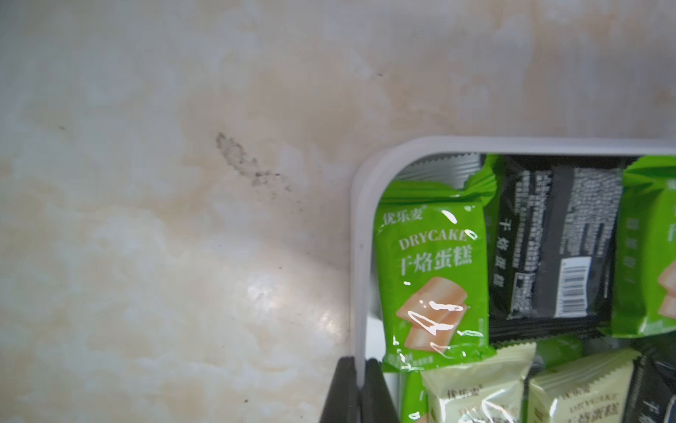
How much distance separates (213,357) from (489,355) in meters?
0.137

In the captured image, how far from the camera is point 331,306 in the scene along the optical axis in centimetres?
13.3

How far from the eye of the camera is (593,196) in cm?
9.5

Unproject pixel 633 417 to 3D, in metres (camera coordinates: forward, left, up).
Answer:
(0.114, -0.150, -0.097)

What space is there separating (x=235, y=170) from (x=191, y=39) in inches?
2.06

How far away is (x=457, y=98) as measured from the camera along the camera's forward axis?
0.390 ft

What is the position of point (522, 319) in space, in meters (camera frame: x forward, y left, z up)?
(0.107, -0.084, -0.046)

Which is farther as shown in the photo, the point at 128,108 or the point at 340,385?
the point at 128,108

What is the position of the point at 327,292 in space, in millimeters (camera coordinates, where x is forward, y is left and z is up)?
(132, 5, -41)

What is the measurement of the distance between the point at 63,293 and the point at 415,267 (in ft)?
0.543

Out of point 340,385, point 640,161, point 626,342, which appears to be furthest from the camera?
point 626,342

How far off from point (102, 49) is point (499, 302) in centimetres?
19.5

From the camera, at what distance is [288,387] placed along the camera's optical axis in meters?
0.139

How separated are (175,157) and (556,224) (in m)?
0.166

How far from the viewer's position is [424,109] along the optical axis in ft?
0.390

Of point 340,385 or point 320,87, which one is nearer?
point 340,385

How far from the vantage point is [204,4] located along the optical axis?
0.107m

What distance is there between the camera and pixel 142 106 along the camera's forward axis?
0.112m

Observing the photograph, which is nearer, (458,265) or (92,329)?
(458,265)

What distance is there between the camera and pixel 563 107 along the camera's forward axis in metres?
0.122

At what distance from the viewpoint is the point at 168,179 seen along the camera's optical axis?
0.118 metres

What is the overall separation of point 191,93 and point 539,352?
0.655 feet

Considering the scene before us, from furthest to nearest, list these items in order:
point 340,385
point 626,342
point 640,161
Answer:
point 626,342, point 640,161, point 340,385
